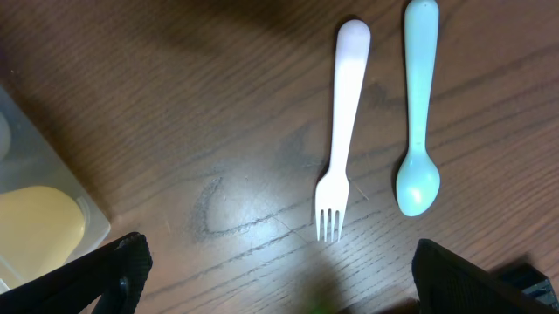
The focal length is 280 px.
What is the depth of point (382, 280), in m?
0.25
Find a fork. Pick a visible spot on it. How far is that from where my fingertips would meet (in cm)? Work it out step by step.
Where the fingertips would meet: pixel (276, 259), depth ≈ 9.5 cm
Fork: pixel (354, 34), depth ≈ 18.5 cm
Forward = object depth - fingertip depth = 18.5 - 9.5 = 9.0 cm
Right of the fingertips ≈ 5.1 cm
Down from the fingertips ≈ -11.4 cm
Distance = √(forward² + right² + down²) = √(9.0² + 5.1² + (-11.4)²) = 15.4 cm
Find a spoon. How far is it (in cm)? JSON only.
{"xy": [417, 179], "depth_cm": 21.1}
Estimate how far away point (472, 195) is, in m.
0.23
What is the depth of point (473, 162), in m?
0.22
